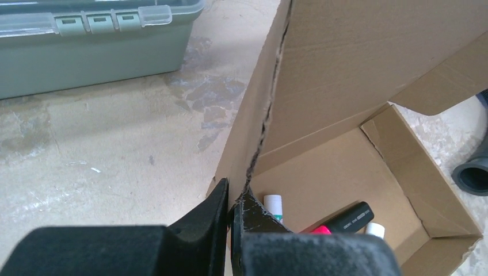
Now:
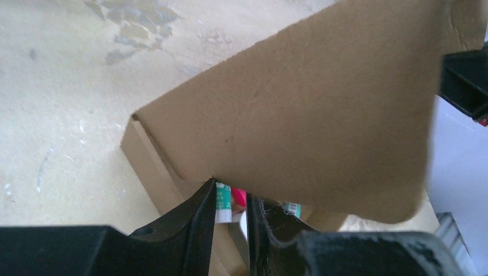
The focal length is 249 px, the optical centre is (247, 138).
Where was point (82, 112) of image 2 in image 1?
[191, 199]
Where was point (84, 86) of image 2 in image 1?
[189, 176]
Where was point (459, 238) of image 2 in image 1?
out of view
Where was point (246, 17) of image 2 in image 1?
hidden
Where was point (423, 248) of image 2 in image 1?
on the gripper
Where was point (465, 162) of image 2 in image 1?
out of view
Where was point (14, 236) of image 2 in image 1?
on the gripper
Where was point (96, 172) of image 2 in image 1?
hidden
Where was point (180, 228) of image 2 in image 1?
on the gripper
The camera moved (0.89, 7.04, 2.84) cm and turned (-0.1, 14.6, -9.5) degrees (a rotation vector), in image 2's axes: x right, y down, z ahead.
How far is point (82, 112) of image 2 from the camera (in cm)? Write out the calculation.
Same point in image 1: (191, 199)
Lens distortion: small
Corrected for the turn = (191, 199) rotated by (0.1, -14.6, 9.5) degrees = (108, 188)
Shift in y = 188 − 112 = 76 px
Pixels from centre = 188 − 138 = 50 px
Depth = (focal length × move down − pixels from centre × move ahead) / shift = (249 × 7.04 − 50 × 2.84) / 76 = (1752.96 − 142) / 76 = 1610.96 / 76 = 21.2 cm
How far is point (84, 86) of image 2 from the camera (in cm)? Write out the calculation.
Same point in image 1: (189, 176)
Lens distortion: small
Corrected for the turn = (189, 176) rotated by (0.1, -14.6, 9.5) degrees = (110, 163)
Shift in y = 163 − 86 = 77 px
Pixels from centre = 163 − 138 = 25 px
Depth = (focal length × move down − pixels from centre × move ahead) / shift = (249 × 7.04 − 25 × 2.84) / 77 = (1752.96 − 71) / 77 = 1681.96 / 77 = 21.8 cm
